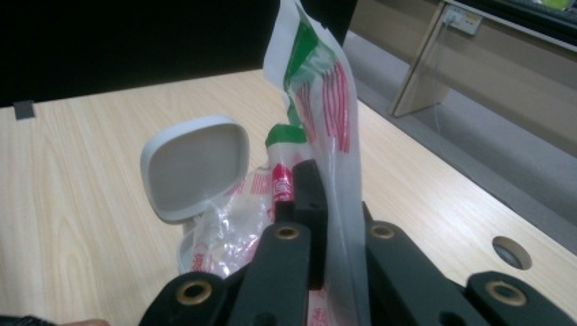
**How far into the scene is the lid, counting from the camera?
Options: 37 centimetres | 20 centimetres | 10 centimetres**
20 centimetres

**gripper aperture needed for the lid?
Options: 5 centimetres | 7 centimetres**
7 centimetres

